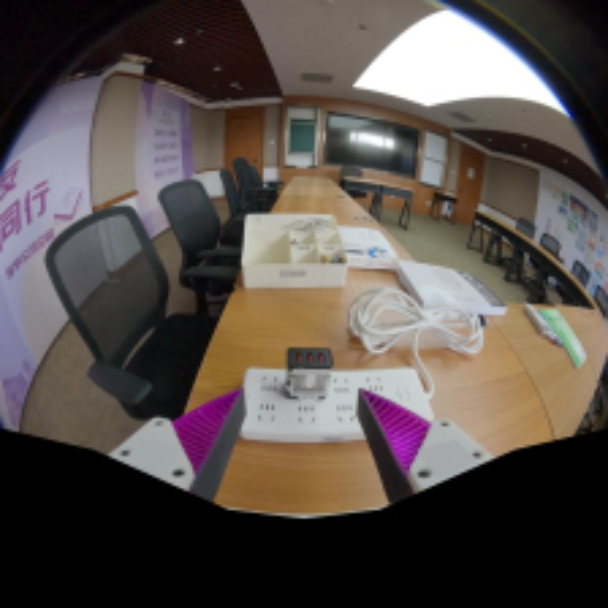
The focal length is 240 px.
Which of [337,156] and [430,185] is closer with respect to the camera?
[337,156]

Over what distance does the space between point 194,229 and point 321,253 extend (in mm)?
923

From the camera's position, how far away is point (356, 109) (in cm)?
384.8

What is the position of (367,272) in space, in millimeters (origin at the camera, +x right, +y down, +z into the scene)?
(155, -75, 567)

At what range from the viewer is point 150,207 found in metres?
2.592

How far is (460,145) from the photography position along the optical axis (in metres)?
4.116

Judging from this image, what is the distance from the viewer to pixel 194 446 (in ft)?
0.261

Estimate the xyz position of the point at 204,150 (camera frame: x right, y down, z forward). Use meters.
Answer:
(-2.172, -3.328, 4.042)

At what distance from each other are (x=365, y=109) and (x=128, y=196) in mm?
4984

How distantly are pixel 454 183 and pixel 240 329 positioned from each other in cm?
688.5

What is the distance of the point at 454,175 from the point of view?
465.5 centimetres

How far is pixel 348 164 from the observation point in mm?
4659

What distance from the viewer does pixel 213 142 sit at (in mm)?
4151

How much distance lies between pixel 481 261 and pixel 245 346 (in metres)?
4.045

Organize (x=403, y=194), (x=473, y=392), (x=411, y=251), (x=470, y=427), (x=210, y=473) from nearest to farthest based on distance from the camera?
(x=210, y=473) → (x=470, y=427) → (x=473, y=392) → (x=411, y=251) → (x=403, y=194)

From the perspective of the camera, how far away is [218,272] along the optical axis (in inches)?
30.45

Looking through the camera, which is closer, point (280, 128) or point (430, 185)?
point (280, 128)

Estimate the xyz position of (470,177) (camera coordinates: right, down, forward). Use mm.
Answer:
(4646, -3499, 4633)

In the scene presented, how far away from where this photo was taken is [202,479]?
6.3 centimetres

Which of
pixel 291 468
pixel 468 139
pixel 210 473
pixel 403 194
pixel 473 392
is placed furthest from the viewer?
pixel 468 139

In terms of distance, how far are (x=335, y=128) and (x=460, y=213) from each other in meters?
4.093

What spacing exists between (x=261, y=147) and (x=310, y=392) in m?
5.647
